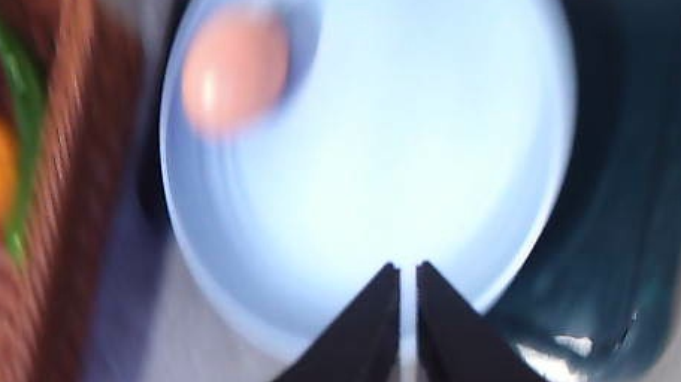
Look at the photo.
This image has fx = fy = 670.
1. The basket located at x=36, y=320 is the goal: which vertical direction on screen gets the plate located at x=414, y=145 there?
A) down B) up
A
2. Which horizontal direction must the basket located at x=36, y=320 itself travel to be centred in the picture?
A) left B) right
B
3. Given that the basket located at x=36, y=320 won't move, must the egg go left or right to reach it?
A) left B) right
A
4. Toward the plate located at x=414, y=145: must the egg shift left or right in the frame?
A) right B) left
A
